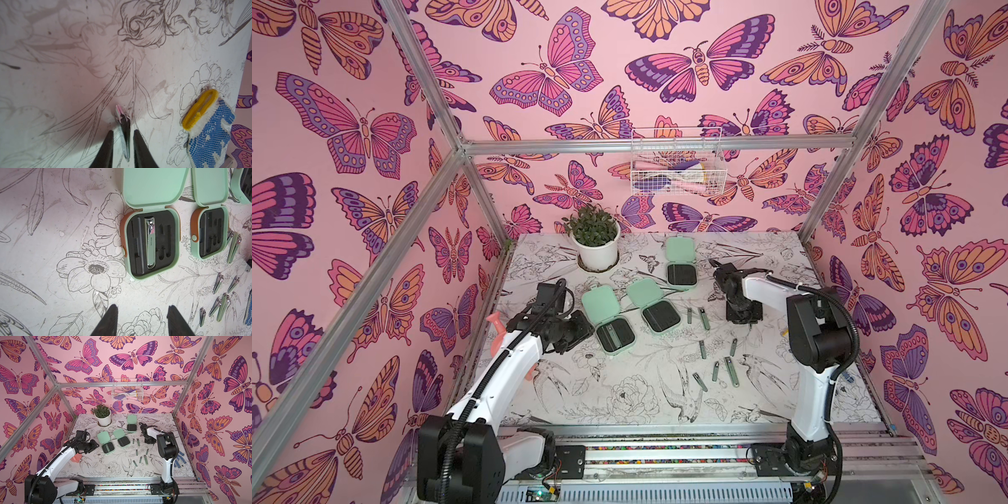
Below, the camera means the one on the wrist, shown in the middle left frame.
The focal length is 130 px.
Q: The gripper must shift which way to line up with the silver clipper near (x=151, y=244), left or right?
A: Right
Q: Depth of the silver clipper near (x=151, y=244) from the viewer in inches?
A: Approx. 8.4 in
